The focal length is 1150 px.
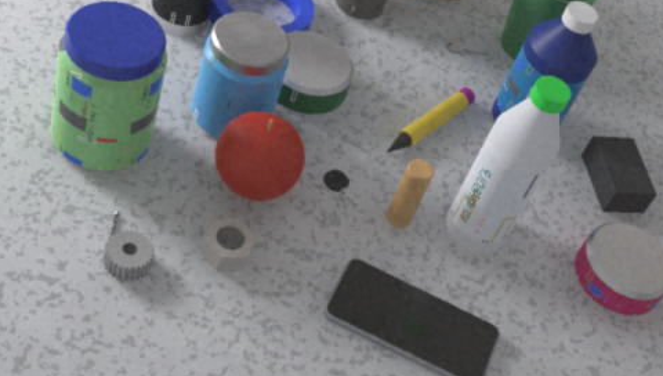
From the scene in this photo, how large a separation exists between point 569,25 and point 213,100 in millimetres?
334

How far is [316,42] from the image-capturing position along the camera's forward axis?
110.0cm

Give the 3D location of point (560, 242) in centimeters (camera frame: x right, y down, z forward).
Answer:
(21.3, 5.1, 106.1)

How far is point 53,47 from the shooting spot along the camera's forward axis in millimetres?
1058

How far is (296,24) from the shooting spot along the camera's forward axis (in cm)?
112.6

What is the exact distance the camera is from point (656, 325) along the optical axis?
1.026 meters

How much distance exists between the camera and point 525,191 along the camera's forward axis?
96.6 centimetres

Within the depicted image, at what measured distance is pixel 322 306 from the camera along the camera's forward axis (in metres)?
0.948

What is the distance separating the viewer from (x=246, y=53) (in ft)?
3.181

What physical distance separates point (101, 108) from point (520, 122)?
1.103 ft

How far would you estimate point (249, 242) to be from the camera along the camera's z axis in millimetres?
945

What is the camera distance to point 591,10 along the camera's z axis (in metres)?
1.056

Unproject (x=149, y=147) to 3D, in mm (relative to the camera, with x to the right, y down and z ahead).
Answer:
(-158, -36, 1003)

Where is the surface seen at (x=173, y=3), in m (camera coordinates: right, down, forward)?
(-0.148, -0.173, 1.077)
